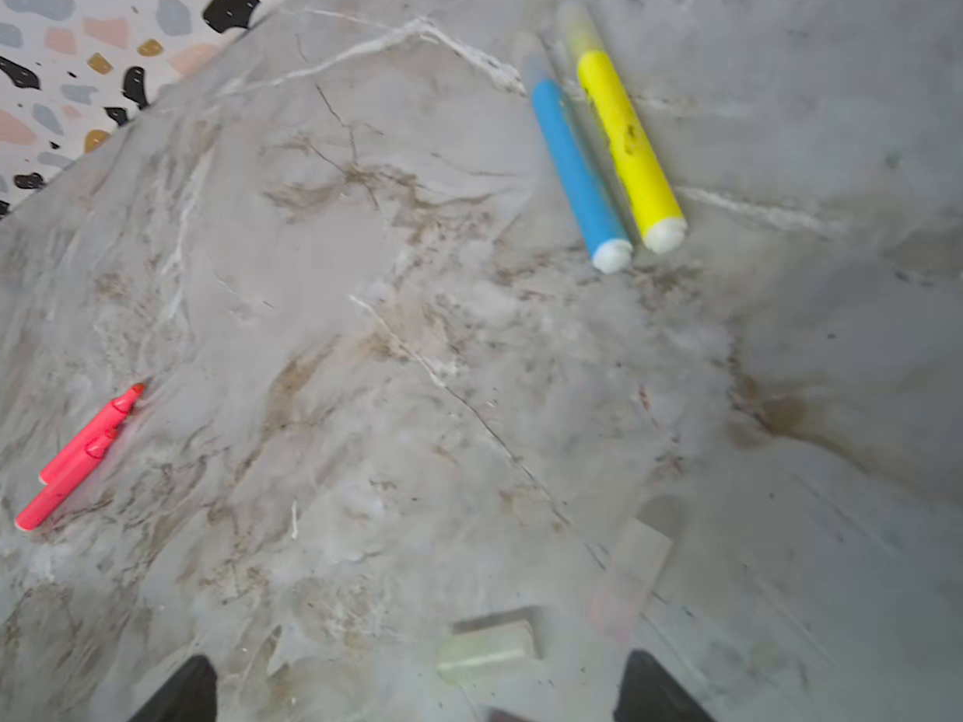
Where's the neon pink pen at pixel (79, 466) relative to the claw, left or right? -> Left.
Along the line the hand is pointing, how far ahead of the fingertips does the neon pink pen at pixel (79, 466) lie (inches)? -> 9.9 inches.
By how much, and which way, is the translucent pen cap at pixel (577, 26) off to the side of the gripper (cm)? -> Right: 7.3 centimetres.
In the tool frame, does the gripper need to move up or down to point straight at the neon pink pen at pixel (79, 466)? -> Down.
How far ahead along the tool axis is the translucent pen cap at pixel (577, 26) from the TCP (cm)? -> 23.2 centimetres.
